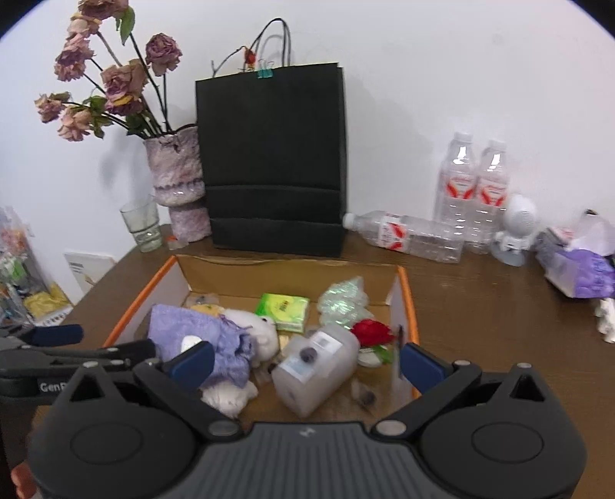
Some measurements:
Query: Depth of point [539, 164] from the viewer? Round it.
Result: 0.40 meters.
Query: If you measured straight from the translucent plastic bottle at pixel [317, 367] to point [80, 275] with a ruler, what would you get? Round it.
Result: 1.31 meters.
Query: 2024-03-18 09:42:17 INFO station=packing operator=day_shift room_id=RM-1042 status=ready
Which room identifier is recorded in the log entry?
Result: RM-1042
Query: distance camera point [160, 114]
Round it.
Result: 0.46 meters.
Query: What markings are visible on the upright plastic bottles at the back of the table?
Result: The upright bottles have labels with red and white markings.
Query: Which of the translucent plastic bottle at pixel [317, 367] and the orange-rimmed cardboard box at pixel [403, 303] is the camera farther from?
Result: The orange-rimmed cardboard box.
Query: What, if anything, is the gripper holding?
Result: Nothing
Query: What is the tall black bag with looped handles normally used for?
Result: It is normally used for carrying purchases or other items.
